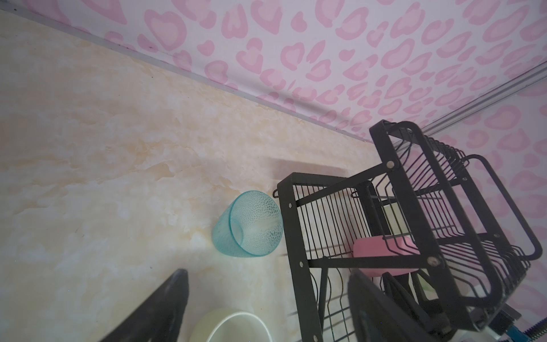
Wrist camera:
1. Seen from the wrist camera, is moving the dish rack at pixel <405, 190> toward the frosted teal tumbler at pixel <248, 230> a move to the right or to the left?
Left.
2. Answer farther or closer: relative to the camera, which way must the frosted teal tumbler at pixel <248, 230> move to reach the dish rack at pixel <405, 190>?
Closer.
